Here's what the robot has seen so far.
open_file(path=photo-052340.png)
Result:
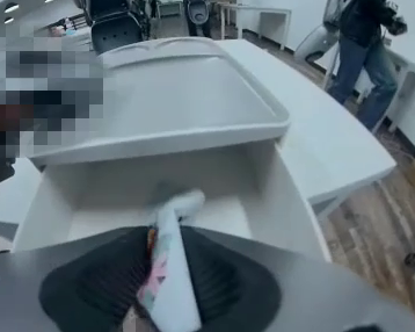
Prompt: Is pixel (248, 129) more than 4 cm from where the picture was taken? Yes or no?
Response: Yes.

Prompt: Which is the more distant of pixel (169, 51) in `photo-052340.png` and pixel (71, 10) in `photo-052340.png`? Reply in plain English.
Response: It would be pixel (71, 10) in `photo-052340.png`.

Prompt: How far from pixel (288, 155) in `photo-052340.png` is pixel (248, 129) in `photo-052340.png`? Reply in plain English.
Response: Just about 13 cm.

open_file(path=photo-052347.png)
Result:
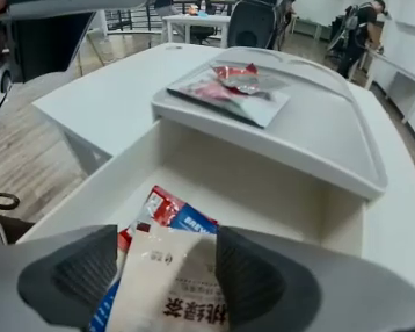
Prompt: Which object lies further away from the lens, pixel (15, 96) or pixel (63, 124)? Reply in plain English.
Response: Pixel (15, 96) is the more distant one.

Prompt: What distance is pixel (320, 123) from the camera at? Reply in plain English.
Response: I'd say 13 cm.

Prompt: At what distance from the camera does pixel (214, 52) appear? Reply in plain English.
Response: 52 cm from the camera.

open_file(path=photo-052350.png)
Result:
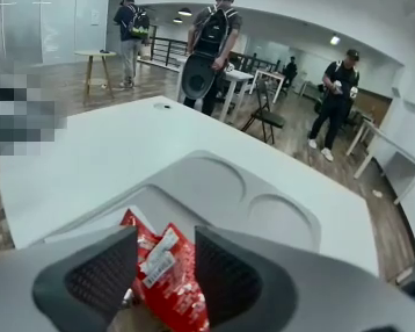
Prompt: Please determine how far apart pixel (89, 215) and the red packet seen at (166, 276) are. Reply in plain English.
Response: Best guess: 8 cm.

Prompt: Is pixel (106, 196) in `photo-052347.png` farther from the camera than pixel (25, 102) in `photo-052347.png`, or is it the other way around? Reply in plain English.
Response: That would be pixel (25, 102) in `photo-052347.png`.

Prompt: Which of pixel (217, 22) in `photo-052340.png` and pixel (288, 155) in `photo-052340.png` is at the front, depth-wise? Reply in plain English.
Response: Looks like pixel (288, 155) in `photo-052340.png`.

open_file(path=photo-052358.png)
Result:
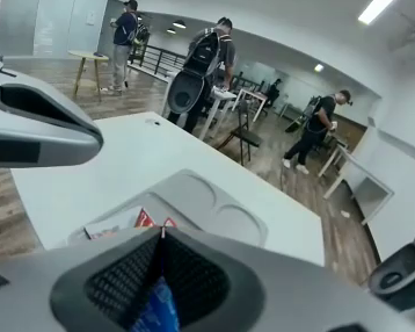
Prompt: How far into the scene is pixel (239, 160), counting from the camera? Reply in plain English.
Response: 253 cm, roughly.

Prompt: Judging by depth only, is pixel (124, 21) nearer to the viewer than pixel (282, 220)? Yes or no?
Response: No.

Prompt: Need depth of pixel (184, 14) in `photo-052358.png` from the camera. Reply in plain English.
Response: Approximately 364 cm.

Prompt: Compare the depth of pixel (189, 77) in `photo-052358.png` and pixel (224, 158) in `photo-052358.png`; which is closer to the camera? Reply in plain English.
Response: Pixel (224, 158) in `photo-052358.png` is closest.

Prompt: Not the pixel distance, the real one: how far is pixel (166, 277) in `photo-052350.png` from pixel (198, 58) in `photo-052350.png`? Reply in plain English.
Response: Just about 175 cm.

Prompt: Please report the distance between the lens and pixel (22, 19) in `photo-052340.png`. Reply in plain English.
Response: About 183 cm.

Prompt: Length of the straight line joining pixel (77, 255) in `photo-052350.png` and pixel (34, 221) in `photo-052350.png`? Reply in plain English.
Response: 20 cm or so.

